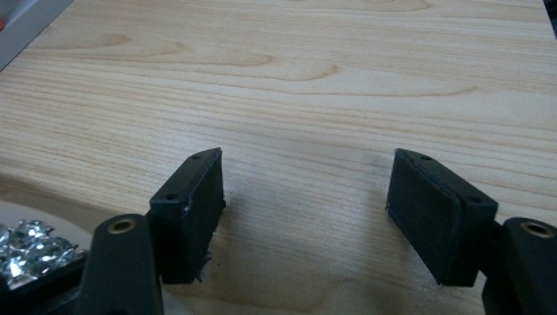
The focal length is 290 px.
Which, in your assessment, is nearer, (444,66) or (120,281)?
(120,281)

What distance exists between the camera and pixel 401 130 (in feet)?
0.404

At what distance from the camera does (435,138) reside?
121 mm

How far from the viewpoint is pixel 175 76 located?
0.470ft

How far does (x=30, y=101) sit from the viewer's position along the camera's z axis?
0.453 feet

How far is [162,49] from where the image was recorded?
6.06 inches

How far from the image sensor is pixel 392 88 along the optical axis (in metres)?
0.135

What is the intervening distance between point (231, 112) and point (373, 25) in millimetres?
95

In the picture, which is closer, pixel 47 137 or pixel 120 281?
pixel 120 281

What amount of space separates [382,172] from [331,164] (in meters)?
0.020

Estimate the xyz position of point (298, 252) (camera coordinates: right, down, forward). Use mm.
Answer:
(7, 33, 99)

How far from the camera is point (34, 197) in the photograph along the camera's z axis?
0.112 m

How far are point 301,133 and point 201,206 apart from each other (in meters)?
0.063

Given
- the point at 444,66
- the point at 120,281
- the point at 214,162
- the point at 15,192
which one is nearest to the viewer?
the point at 120,281

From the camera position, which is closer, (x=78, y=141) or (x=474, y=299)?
(x=474, y=299)

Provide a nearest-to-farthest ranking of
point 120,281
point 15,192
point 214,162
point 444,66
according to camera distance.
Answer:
point 120,281 < point 214,162 < point 15,192 < point 444,66

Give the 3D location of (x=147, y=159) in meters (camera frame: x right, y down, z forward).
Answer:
(-0.055, 0.001, 0.120)

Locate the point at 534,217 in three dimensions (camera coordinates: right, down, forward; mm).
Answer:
(93, 22, 103)

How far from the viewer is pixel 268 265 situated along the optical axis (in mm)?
97

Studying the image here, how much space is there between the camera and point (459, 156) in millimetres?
116

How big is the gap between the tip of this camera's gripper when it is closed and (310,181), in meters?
0.005

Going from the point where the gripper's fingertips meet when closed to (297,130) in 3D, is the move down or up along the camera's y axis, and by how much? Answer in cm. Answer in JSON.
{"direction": "up", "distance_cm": 1.8}

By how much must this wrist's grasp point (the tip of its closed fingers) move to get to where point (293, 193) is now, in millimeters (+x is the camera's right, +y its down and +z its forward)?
(-3, 7, -2)

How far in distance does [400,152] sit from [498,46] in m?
0.112

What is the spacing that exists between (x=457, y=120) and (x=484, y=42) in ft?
0.189

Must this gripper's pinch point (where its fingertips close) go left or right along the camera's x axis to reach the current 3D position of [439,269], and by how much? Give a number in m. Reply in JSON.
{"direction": "right", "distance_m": 0.030}

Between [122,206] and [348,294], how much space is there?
0.289 ft
